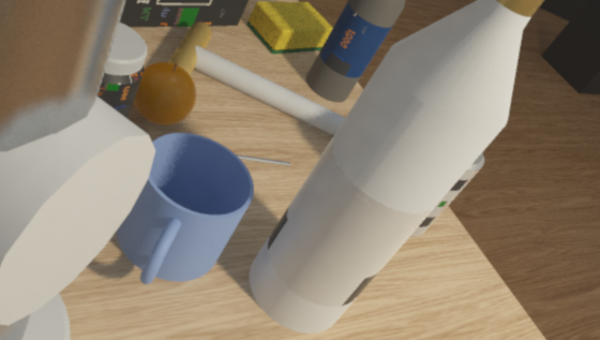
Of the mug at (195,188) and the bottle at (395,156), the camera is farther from the mug.
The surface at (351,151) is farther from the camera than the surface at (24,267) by 7.1 inches.
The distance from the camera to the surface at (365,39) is 29.4 inches.
